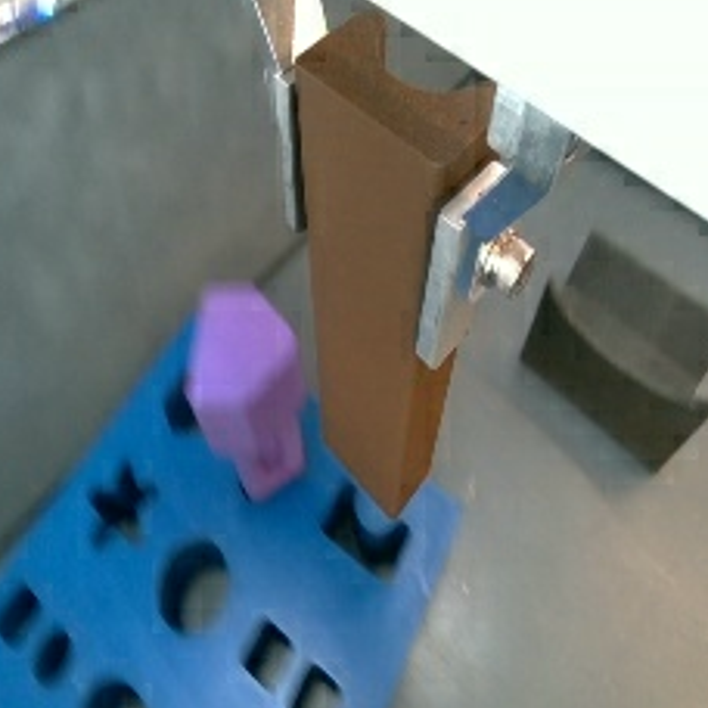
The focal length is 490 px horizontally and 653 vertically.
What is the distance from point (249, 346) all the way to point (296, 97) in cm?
12.6

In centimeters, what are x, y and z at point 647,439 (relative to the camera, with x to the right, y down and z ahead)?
(21.4, 4.7, 35.8)

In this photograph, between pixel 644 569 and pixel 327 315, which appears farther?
pixel 644 569

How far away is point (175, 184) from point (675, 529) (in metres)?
0.432

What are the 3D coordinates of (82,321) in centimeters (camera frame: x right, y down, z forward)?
(-21.0, -1.9, 36.9)

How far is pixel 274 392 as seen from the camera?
241 millimetres

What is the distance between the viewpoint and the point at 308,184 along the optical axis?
140mm

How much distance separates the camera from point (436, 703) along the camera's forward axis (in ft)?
1.001

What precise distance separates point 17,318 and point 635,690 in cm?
46.1

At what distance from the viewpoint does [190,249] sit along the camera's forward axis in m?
0.411

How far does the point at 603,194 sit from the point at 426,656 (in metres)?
0.386

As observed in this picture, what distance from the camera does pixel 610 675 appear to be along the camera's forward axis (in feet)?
1.021

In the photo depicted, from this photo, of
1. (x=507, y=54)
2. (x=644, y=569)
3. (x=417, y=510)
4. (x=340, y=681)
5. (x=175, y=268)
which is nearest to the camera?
(x=507, y=54)

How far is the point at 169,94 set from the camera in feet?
1.299

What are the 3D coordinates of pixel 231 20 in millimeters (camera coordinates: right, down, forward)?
(-107, -218, 420)

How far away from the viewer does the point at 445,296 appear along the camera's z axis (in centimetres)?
11.8

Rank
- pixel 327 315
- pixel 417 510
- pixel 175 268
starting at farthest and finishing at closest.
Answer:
1. pixel 175 268
2. pixel 417 510
3. pixel 327 315

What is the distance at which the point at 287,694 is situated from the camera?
10.39 inches

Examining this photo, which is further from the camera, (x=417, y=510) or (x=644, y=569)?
(x=644, y=569)

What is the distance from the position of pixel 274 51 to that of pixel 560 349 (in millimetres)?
313

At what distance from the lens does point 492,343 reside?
1.386ft

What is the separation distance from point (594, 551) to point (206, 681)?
0.267 m

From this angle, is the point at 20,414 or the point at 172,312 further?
the point at 172,312
